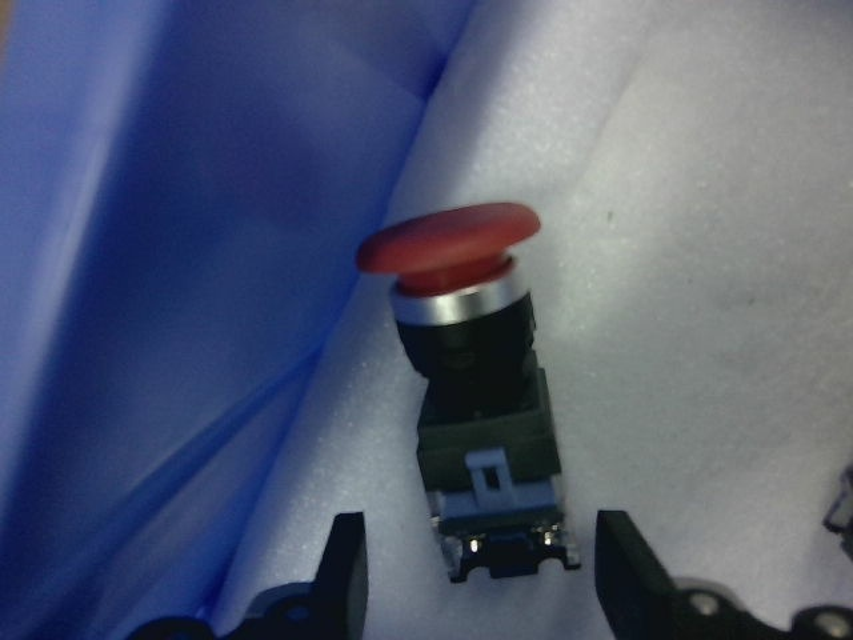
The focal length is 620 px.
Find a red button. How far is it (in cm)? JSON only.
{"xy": [443, 252], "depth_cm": 11.7}
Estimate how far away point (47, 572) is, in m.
0.07
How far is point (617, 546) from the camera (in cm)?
13.6
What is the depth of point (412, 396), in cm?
16.5
